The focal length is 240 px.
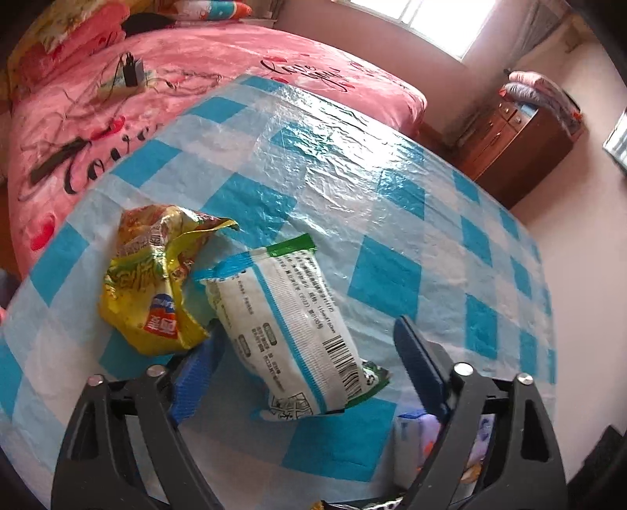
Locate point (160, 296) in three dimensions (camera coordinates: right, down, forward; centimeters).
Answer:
(-6.2, 1.6, 8.5)

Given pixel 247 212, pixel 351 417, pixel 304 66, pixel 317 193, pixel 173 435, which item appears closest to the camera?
pixel 173 435

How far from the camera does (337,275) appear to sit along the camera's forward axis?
0.516ft

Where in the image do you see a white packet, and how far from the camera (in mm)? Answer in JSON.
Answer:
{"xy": [290, 321], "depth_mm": 93}

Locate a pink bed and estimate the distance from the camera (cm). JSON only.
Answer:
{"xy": [196, 70], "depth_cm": 46.5}

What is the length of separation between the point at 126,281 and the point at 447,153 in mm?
2433

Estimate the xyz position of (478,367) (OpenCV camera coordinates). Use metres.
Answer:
(0.144, 0.094, 0.151)

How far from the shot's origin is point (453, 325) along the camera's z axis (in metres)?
0.165

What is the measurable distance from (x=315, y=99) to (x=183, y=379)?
349mm

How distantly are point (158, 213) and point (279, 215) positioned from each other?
84mm

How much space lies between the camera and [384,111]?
0.584m

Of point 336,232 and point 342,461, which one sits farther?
point 336,232

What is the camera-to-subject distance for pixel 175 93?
0.387 metres

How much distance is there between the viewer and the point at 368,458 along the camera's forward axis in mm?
101

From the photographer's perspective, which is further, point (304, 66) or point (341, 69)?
point (341, 69)

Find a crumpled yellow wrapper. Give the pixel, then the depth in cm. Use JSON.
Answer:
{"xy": [156, 274], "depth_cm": 8.7}

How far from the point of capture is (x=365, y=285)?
0.159 m

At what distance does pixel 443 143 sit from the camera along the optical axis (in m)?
1.905

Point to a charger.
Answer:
[131,70]

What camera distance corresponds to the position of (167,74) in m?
0.431

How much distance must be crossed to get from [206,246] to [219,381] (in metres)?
0.080
